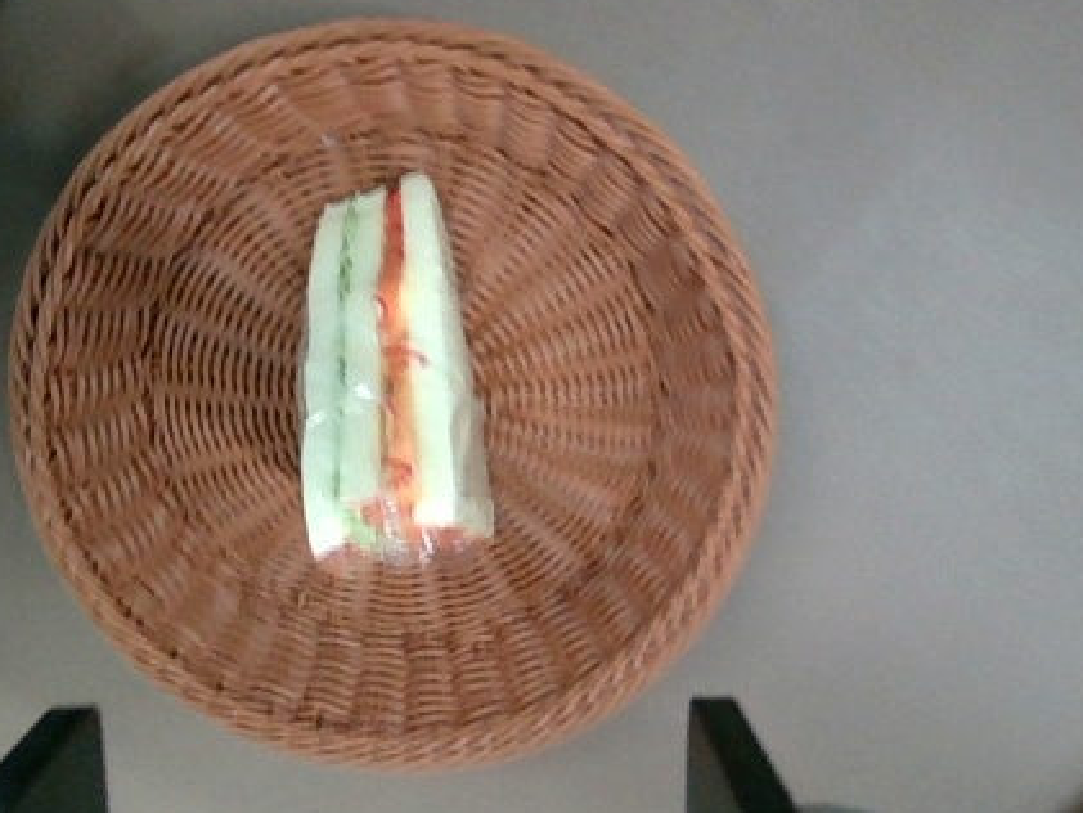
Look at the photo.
the basket at pixel [168, 580] width (real) ... 28.9 cm
